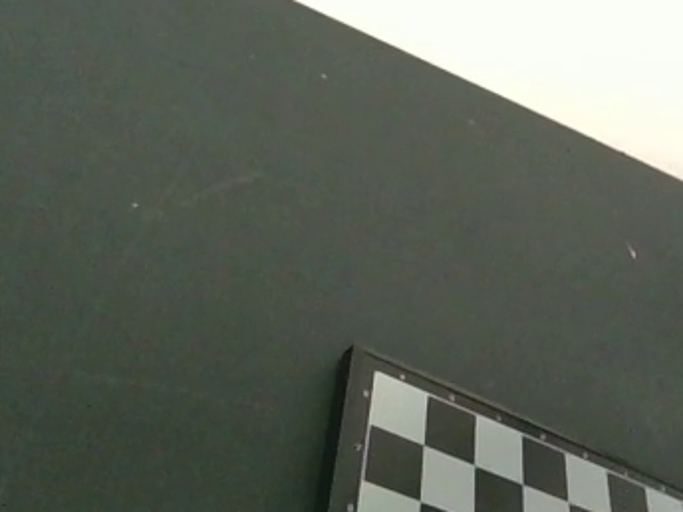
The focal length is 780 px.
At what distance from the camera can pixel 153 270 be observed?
393 mm

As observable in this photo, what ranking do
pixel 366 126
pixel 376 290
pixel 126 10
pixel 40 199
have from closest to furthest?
pixel 40 199 → pixel 376 290 → pixel 126 10 → pixel 366 126

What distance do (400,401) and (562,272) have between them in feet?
0.75

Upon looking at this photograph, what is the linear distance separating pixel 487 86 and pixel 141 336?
46.8 centimetres

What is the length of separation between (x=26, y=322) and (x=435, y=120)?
365 millimetres

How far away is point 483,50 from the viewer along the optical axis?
2.285 feet

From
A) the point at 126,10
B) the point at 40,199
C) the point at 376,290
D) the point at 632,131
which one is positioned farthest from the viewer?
the point at 632,131

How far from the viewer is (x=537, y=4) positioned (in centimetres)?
66.3

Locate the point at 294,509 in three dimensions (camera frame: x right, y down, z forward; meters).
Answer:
(-0.021, 0.115, 0.348)

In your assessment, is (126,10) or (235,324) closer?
(235,324)

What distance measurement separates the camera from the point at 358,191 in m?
0.51

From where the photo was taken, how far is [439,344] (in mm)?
459

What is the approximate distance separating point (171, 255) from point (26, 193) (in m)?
0.07

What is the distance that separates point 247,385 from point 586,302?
11.59 inches

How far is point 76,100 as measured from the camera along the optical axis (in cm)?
43.8

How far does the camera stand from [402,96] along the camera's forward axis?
60.6cm

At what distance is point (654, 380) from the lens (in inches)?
21.53

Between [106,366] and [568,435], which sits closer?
[106,366]

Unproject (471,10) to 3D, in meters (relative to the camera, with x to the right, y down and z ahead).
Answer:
(0.111, -0.208, 0.666)

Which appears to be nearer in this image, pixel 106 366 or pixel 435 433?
pixel 106 366

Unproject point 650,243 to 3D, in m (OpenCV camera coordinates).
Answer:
(0.273, -0.012, 0.669)

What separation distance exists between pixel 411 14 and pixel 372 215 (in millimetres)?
247

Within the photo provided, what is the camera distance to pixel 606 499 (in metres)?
0.43
